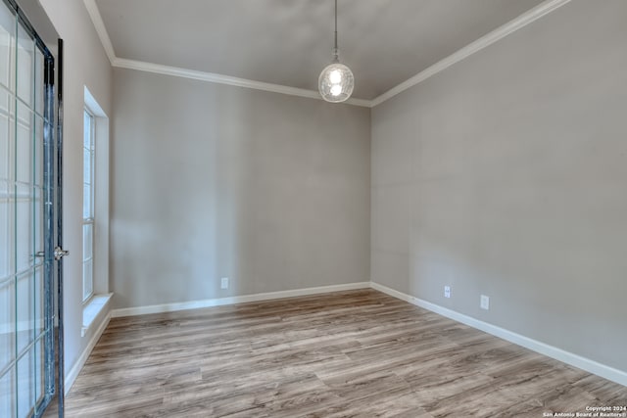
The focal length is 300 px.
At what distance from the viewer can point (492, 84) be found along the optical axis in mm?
2846

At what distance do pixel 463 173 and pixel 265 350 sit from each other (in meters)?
2.58

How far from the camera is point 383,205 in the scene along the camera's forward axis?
14.1 ft

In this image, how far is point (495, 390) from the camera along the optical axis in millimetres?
1978

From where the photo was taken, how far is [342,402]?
1.85 meters

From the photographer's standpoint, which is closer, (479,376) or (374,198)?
(479,376)

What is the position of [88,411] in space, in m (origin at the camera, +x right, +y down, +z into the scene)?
(-1.30, 1.18, 1.74)

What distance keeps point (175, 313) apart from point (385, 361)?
236 centimetres

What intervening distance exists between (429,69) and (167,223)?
11.5 ft

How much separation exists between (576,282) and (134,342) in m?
3.64

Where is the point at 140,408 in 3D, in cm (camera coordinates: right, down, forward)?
(-102, 118, 178)

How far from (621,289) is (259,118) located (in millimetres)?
3760

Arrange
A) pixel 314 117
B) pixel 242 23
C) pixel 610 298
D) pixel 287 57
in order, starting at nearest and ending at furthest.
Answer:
pixel 610 298 < pixel 242 23 < pixel 287 57 < pixel 314 117

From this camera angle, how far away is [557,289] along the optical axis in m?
2.36

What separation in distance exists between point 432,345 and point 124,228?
3.33 meters

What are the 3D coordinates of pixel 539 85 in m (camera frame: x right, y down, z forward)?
(1.87, -1.02, 2.48)

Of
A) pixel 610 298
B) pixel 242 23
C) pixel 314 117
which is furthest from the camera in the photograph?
pixel 314 117

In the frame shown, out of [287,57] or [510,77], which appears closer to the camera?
[510,77]

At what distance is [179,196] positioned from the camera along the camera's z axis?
351 cm

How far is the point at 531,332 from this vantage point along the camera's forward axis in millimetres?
2531

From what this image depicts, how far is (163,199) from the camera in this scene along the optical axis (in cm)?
344

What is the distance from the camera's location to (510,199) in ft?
8.80

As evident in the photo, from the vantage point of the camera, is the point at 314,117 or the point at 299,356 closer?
the point at 299,356
